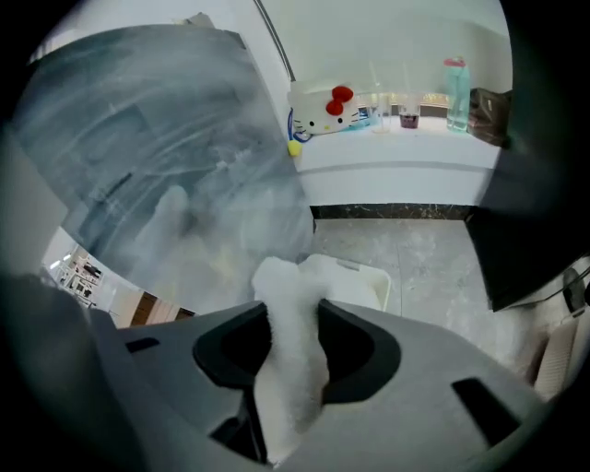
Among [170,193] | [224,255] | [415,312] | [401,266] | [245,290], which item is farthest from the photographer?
[401,266]

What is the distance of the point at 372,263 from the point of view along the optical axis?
52.5 cm

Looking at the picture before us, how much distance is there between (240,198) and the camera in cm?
27.3

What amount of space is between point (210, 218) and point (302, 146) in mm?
435

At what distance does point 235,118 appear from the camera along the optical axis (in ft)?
0.766

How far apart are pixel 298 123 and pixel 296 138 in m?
0.070

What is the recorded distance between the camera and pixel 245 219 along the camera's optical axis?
29.1 centimetres

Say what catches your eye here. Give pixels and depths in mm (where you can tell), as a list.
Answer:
- towel (290,351)
- white ledge (396,152): 379 mm
- basket (369,281)

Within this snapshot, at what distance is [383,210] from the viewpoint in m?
0.592

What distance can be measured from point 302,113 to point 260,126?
0.217 meters

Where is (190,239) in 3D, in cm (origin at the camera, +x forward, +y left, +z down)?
(18.3, 16.1, 1.0)

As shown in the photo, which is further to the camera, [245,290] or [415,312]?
[415,312]

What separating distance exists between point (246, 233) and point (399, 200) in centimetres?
61.7

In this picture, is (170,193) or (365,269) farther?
(365,269)

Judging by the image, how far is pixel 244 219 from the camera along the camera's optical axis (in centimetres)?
28.8

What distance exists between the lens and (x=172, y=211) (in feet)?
0.511

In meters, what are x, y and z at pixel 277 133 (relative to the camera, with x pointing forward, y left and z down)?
(0.379, 0.059, -0.309)

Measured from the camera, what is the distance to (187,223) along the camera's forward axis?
0.178 metres
